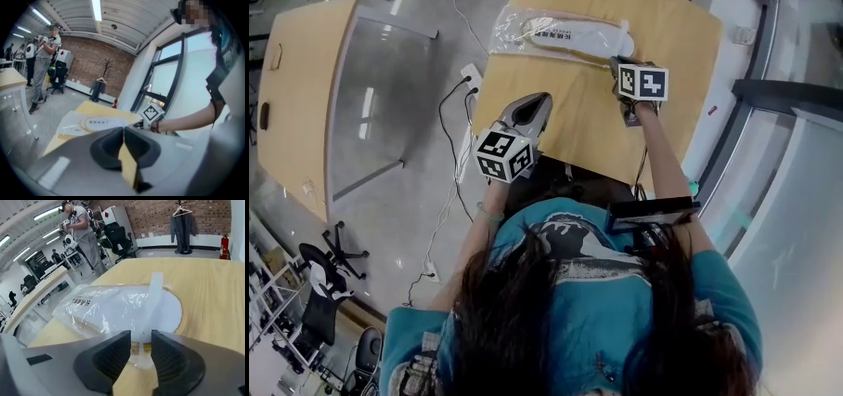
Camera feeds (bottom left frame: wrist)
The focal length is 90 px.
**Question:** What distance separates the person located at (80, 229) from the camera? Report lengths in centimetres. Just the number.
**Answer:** 119.1

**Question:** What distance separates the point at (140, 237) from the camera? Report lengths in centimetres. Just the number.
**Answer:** 255.9

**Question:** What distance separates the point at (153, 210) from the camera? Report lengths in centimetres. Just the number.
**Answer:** 163.6

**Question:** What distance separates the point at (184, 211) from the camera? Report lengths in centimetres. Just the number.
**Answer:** 102.6

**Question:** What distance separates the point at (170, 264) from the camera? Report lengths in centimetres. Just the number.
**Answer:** 25.1

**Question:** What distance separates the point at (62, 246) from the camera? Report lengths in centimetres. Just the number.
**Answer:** 349.2

